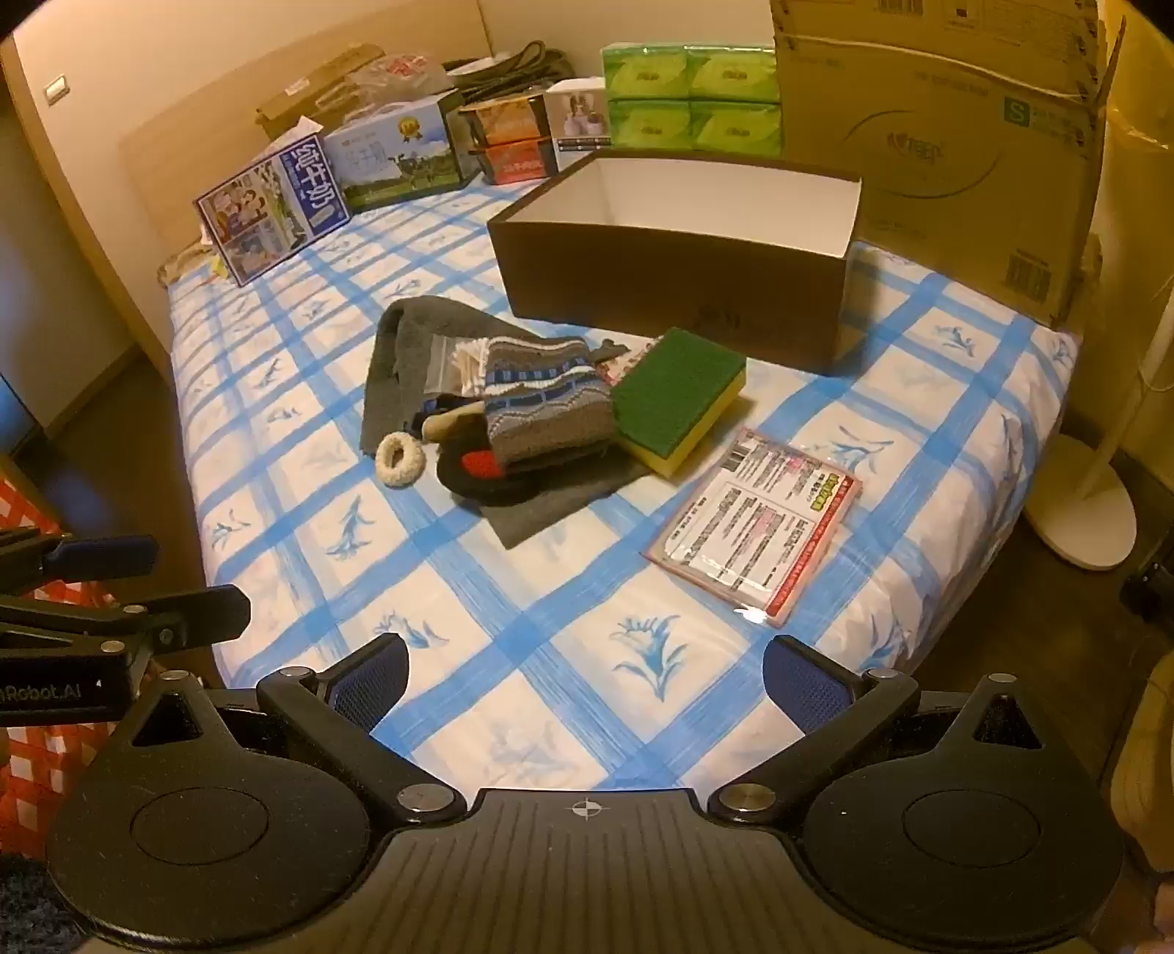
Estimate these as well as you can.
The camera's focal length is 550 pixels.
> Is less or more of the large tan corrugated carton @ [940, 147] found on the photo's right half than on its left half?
More.
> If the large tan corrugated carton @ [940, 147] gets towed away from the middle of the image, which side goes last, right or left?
Left.
